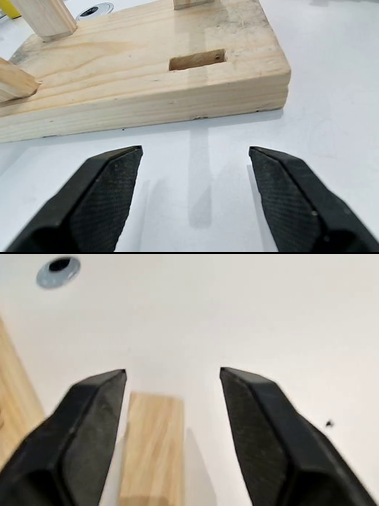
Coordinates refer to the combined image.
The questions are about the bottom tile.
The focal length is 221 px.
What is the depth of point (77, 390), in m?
0.07
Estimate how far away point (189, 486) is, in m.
0.13
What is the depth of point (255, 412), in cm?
6.5
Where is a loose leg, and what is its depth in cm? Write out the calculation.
Position in the image: (150, 458)
Opposite edges: (121, 461), (183, 461)
Apparent span = 183 - 121 = 62 px
True span ≈ 3.5 cm
Depth = focal length * true span / apparent span = 221 * 3.5 / 62 = 12.5 cm
